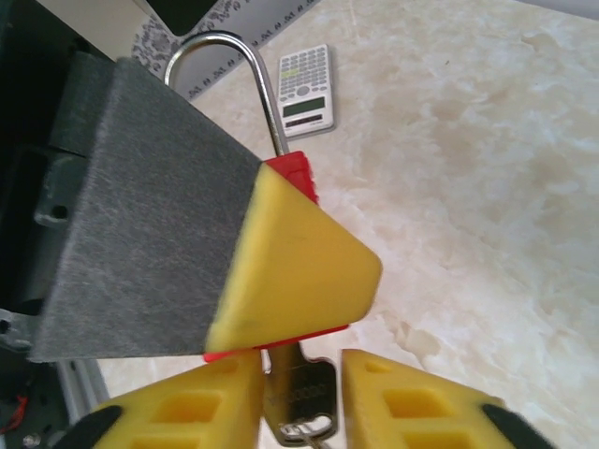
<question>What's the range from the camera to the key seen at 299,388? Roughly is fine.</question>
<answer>9 cm</answer>
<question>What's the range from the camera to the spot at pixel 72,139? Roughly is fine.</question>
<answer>7 cm</answer>
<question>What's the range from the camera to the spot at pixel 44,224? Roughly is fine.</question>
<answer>7 cm</answer>
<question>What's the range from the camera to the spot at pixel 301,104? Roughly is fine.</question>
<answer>50 cm</answer>
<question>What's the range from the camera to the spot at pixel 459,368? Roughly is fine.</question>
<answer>30 cm</answer>
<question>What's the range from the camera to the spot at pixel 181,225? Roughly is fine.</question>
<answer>7 cm</answer>
